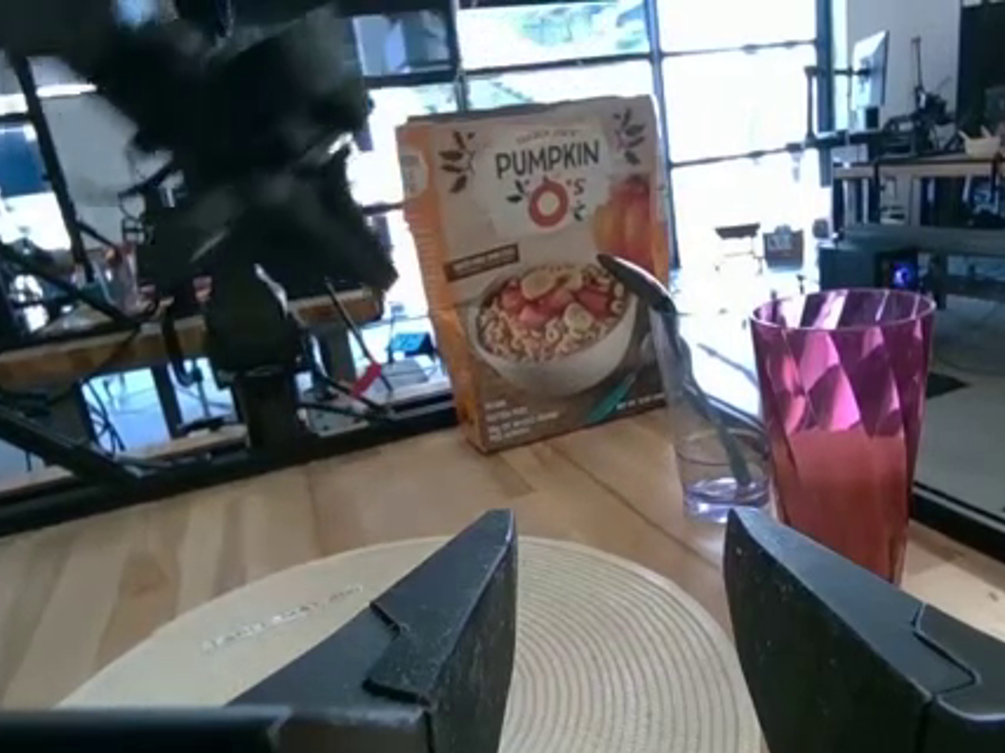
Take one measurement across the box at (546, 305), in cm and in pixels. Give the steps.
Actual span ≈ 28.6 cm
Endpoints: (525, 106), (560, 431)
Span in pixels = sqrt((560 - 525)^2 + (431 - 106)^2) = 327 px
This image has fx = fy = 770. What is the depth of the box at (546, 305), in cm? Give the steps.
Depth = focal length * actual span / span in pixels = 770 * 28.6 / 327 = 67.3 cm
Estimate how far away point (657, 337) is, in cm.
49.6
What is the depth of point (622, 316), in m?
0.72
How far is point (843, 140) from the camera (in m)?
3.65
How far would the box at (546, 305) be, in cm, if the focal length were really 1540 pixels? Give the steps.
Depth = focal length * actual span / span in pixels = 1540 * 28.6 / 327 = 134.7 cm
